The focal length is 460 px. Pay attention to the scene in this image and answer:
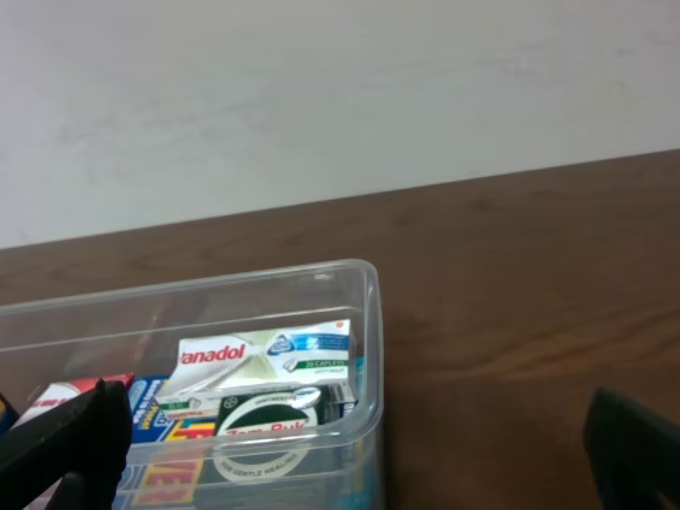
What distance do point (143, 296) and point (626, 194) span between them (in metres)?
0.48

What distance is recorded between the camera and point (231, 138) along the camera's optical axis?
22.87 inches

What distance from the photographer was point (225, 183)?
24.11 inches

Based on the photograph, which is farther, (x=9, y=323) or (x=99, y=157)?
(x=99, y=157)

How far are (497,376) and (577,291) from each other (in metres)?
0.12

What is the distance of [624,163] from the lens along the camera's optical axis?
54.9cm

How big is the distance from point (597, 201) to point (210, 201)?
476 millimetres

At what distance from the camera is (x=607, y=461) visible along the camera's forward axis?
0.281 feet

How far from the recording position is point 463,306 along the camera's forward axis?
383 mm

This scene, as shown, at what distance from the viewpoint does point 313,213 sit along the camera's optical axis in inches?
23.62

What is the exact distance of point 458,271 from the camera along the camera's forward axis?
1.399 ft

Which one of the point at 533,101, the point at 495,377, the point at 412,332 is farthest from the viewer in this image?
the point at 533,101

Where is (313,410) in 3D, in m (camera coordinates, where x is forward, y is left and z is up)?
(0.250, 0.014, -0.084)

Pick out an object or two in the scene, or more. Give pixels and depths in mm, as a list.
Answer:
- pale wall [332, 98]: 550 mm

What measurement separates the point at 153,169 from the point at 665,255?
581mm

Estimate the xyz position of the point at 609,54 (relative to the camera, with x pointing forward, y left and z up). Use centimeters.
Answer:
(50.9, -30.9, 23.0)

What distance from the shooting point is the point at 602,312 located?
1.125 feet

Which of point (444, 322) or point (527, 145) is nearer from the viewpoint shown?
point (444, 322)
